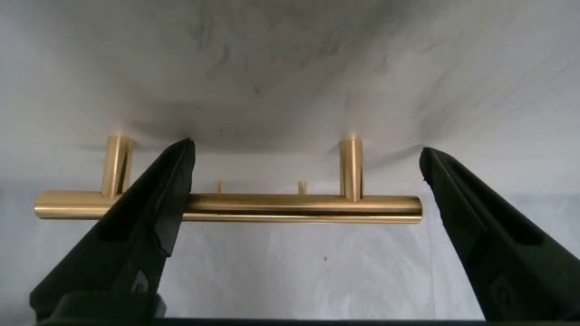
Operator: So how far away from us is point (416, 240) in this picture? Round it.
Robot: 21 inches
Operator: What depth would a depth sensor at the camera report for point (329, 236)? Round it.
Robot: 20 inches
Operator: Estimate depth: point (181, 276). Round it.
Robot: 20 inches
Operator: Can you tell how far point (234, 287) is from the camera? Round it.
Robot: 20 inches
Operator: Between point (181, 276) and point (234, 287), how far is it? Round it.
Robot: 4 inches
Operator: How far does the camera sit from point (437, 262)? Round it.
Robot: 21 inches
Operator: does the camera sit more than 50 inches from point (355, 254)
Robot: Nope
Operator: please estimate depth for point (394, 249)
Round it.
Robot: 21 inches
